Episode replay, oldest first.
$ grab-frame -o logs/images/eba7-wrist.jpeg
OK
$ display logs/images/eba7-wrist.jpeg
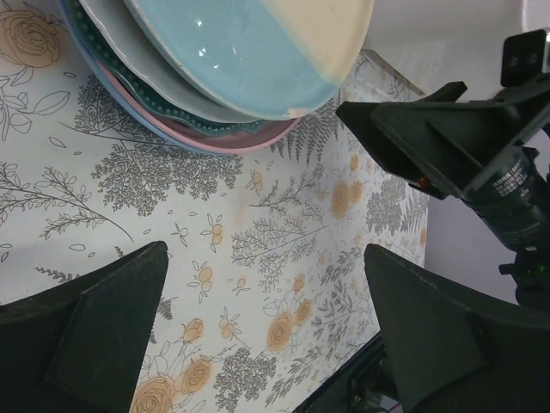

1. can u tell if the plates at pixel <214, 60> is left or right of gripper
left
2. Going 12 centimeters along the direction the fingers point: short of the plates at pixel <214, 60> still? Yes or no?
no
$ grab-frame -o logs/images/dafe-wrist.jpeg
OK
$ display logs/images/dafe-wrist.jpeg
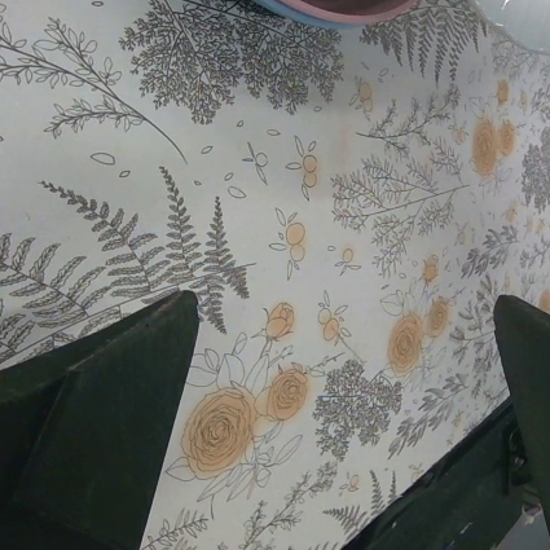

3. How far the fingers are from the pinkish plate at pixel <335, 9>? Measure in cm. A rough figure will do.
13 centimeters
